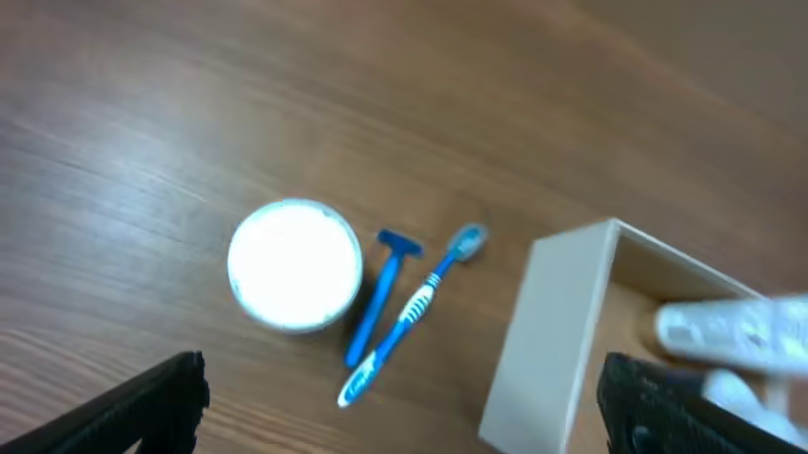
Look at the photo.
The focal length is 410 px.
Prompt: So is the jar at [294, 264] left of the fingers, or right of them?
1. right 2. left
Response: 2

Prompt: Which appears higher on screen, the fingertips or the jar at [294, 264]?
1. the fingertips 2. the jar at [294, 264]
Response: 2

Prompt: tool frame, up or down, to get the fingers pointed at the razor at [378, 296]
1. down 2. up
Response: 1

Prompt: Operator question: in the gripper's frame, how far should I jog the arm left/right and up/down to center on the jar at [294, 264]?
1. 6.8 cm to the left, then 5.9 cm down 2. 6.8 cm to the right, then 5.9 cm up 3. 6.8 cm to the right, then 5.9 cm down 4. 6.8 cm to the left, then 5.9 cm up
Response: 1

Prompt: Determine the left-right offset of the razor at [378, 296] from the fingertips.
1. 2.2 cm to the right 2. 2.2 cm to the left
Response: 2

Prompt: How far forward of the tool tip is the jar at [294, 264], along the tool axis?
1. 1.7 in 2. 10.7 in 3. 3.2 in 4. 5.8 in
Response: 4

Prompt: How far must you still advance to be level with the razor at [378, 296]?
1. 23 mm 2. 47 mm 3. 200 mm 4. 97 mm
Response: 3

